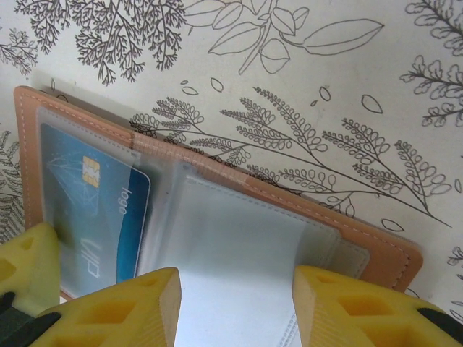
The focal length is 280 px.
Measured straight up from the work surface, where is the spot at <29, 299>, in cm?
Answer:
3.4
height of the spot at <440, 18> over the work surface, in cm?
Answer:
0.0
